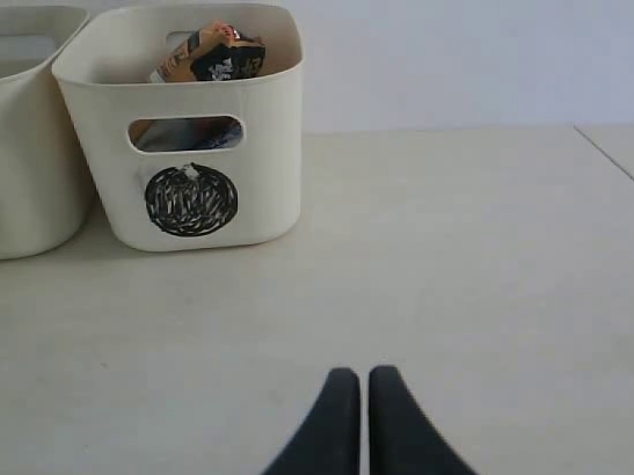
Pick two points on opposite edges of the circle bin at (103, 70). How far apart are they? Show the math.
Actual size ≈ 15.7 cm
Edges: (76, 131), (300, 123)
Apparent size = √((300 − 76)² + (131 − 123)²) = 224 px
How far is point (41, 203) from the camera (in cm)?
43.8
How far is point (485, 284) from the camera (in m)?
0.44
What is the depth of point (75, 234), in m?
0.49
